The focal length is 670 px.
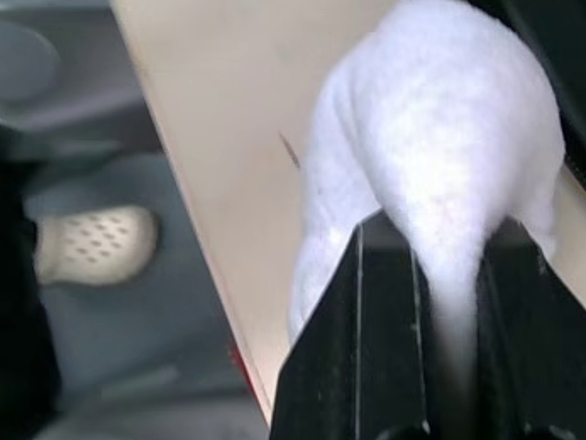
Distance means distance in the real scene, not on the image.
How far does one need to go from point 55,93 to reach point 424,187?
0.347 meters

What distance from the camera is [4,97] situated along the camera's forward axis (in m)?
0.369

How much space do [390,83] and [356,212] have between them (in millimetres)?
19

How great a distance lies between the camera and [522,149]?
84 millimetres

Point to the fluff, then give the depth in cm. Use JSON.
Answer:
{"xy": [424, 119], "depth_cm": 8.3}

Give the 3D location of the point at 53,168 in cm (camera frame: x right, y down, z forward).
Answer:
(-15.0, -3.3, 43.6)

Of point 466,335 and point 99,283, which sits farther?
point 99,283

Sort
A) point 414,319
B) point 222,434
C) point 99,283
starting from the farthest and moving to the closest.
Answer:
point 99,283 → point 222,434 → point 414,319

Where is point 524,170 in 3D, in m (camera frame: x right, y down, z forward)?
(0.030, -0.006, 0.084)

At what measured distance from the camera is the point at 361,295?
69 millimetres

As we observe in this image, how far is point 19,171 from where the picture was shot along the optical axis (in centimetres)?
41.9

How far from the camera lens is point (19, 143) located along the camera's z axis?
38.7cm

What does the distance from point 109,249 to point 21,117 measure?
51.2cm

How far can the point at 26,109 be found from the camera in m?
0.375

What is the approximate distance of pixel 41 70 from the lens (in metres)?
0.379

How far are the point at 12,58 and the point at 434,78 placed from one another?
0.341 metres

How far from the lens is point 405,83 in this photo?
0.287 feet
